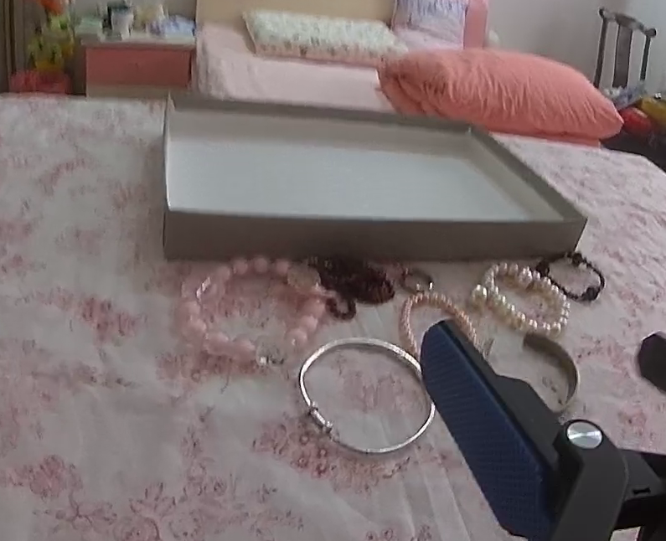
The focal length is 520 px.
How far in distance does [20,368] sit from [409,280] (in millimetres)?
235

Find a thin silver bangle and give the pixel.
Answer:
(368,399)

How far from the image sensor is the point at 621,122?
4.791 ft

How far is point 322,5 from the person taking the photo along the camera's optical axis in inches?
85.58

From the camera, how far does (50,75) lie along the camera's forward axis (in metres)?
1.811

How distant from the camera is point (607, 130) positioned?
4.813 ft

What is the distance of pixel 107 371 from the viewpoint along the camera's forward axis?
0.222 m

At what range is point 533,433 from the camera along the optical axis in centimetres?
8.0

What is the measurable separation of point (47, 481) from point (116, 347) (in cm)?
8.3

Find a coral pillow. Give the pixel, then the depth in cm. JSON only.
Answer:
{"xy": [506, 92], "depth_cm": 135.8}

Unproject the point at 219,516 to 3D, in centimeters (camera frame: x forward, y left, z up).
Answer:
(18.1, 3.8, -9.7)

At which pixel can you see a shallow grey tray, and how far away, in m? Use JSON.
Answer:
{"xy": [372, 239], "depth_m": 0.328}

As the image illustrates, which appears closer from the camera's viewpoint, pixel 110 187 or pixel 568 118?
pixel 110 187

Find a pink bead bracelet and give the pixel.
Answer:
[213,311]

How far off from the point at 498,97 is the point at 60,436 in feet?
4.626

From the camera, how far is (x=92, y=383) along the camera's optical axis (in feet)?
0.700

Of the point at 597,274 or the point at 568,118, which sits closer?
the point at 597,274

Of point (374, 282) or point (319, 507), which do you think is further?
point (374, 282)

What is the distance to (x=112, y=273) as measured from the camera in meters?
0.277

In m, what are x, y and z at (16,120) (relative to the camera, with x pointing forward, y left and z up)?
(0.410, 0.301, 0.140)

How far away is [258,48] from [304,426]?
185.5 centimetres
